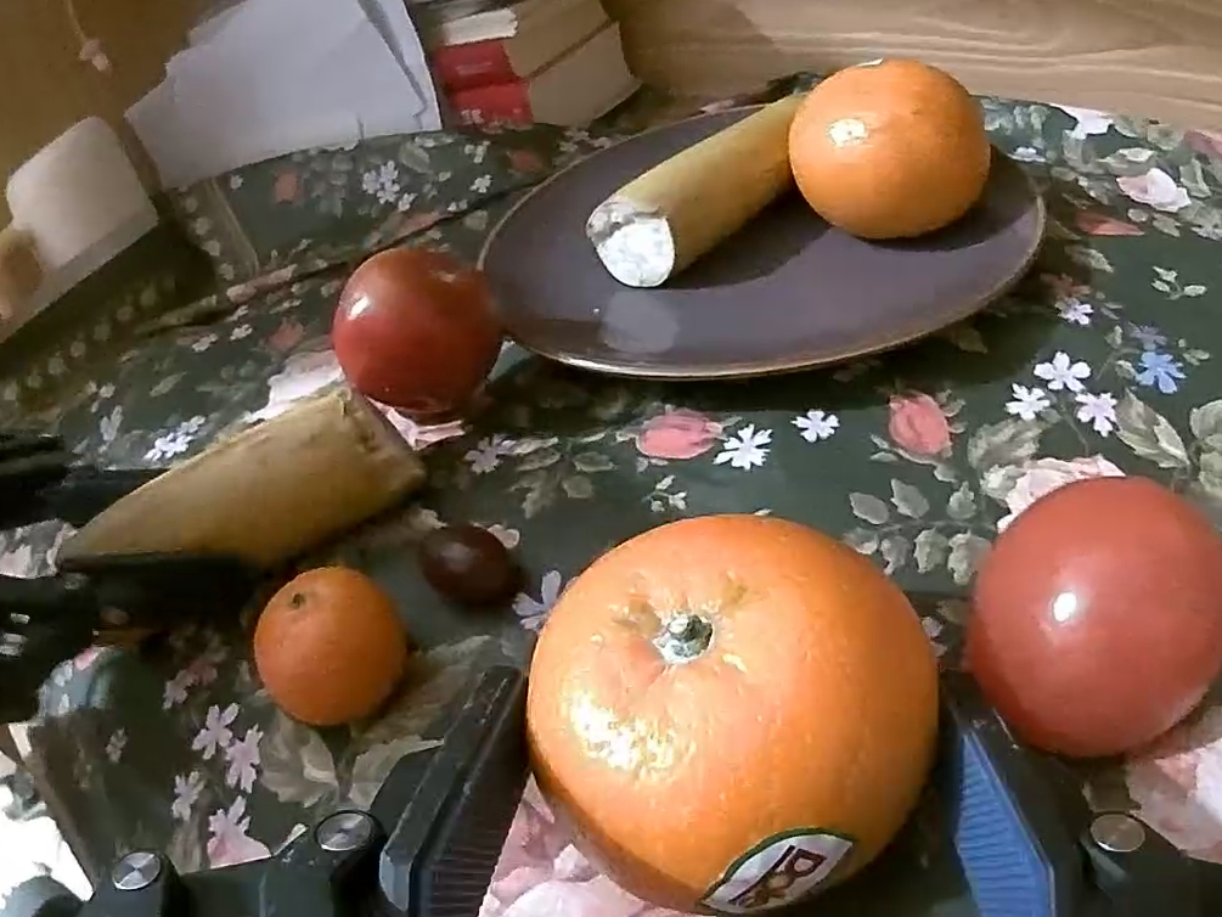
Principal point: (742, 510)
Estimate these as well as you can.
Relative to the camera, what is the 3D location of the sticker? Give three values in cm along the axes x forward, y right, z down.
(8.6, 0.8, 4.5)
